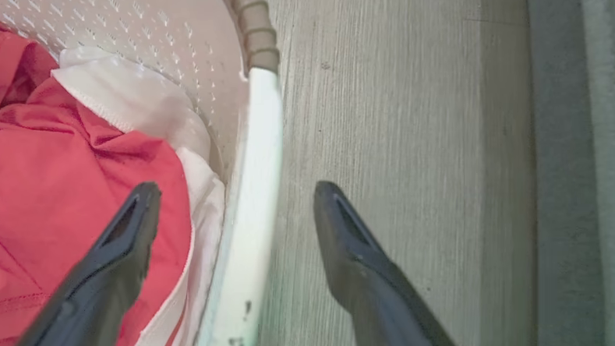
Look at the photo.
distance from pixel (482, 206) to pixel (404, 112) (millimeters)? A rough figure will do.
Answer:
83 mm
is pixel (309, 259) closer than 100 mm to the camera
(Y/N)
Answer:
N
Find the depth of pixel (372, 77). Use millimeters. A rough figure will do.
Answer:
310 mm
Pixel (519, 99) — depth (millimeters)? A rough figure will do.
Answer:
314 mm
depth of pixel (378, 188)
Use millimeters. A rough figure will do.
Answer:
295 mm
